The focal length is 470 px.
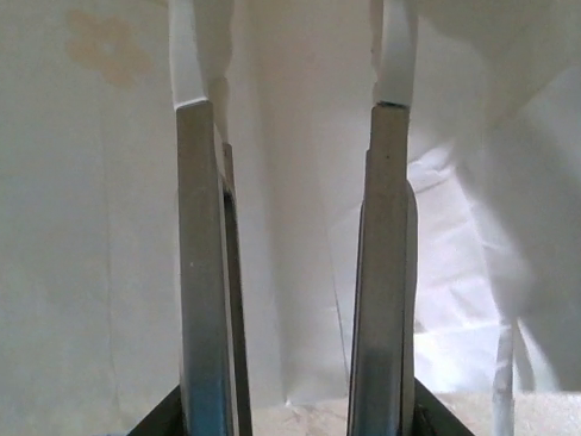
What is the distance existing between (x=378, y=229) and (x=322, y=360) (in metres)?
0.171

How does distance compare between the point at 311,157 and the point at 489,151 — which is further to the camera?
the point at 311,157

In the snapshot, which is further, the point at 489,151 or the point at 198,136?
the point at 489,151

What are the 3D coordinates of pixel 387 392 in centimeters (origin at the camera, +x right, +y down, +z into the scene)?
(1.5, 2.8, 7.3)

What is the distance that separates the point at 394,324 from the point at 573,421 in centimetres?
11.0

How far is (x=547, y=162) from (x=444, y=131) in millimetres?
36

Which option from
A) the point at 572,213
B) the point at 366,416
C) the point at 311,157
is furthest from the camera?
the point at 311,157

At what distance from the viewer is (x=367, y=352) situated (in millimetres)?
75

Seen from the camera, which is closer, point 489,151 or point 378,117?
point 378,117

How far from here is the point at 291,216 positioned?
0.772ft

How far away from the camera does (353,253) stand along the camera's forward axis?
20.6 centimetres

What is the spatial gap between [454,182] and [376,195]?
8.9 cm

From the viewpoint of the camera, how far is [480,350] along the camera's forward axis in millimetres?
165

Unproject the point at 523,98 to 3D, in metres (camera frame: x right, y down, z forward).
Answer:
(0.069, -0.036, 0.140)

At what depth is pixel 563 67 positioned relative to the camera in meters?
0.130

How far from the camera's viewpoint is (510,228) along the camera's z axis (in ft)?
0.490

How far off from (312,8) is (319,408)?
0.196 metres

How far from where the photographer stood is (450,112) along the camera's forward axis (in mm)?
159

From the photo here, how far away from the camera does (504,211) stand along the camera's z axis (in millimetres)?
150

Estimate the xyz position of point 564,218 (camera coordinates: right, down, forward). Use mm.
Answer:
(81, 0, 136)

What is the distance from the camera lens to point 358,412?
7.2 centimetres

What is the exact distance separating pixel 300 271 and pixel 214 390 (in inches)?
6.48

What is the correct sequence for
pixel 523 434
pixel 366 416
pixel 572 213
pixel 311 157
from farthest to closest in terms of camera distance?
1. pixel 311 157
2. pixel 523 434
3. pixel 572 213
4. pixel 366 416
